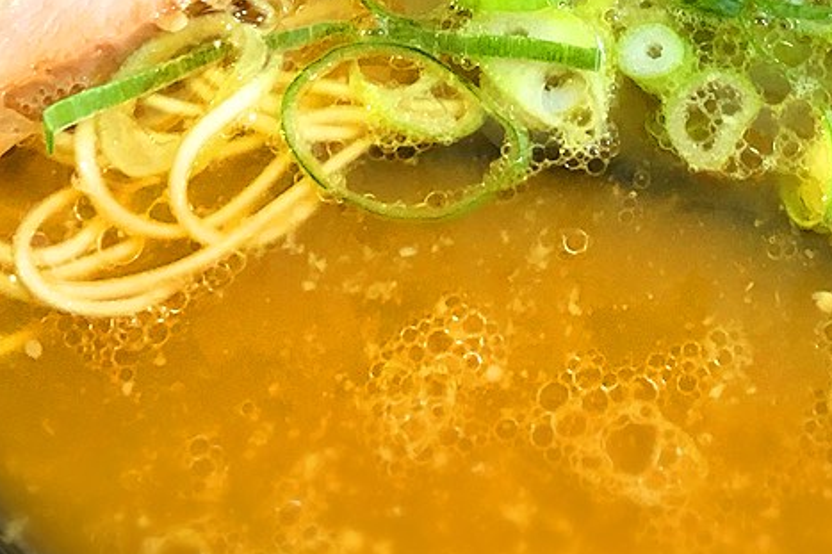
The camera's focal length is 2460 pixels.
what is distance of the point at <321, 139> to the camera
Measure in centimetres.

approximately 24.8 cm

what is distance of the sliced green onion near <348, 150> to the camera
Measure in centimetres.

approximately 24.7 cm

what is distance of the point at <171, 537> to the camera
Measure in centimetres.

approximately 22.7 cm

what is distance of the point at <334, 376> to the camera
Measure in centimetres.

approximately 23.6 cm

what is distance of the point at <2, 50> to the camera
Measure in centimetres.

approximately 24.8 cm

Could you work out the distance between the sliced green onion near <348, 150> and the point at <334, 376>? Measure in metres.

approximately 0.024 m

